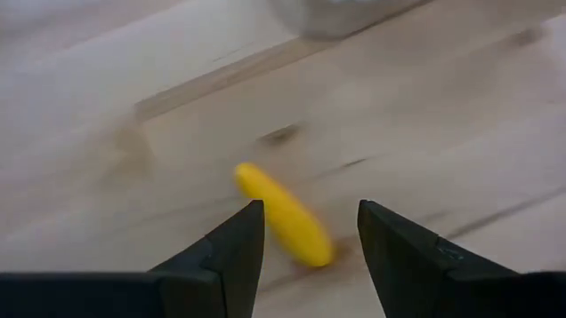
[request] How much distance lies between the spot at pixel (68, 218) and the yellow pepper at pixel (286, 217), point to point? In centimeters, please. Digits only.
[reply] 11.3
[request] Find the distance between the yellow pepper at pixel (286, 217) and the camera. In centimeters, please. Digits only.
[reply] 14.2
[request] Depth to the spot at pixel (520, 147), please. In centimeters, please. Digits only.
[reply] 15.1
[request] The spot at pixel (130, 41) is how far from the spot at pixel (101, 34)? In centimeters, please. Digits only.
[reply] 1.7
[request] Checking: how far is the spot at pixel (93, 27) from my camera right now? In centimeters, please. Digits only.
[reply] 16.0
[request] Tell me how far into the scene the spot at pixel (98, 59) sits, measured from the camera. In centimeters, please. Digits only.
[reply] 15.8
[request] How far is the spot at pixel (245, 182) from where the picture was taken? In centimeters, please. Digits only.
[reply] 14.7
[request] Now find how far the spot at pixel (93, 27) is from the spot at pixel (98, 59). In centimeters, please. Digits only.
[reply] 1.9
